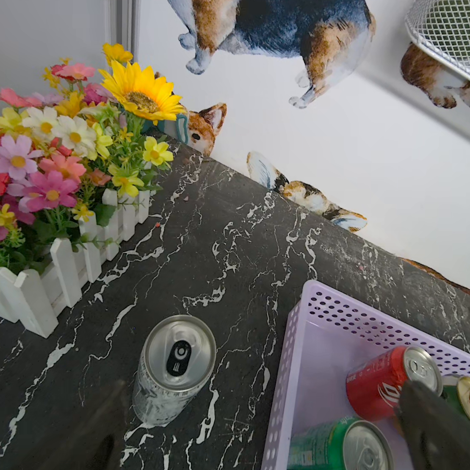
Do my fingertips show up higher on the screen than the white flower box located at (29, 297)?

no

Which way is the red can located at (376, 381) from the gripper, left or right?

right

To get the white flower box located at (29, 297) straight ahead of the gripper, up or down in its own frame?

down

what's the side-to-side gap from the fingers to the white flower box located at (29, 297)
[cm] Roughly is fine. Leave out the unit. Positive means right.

-21

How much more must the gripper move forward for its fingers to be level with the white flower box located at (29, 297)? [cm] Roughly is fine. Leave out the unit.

14

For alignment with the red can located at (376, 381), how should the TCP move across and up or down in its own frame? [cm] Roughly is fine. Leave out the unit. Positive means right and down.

14, 23

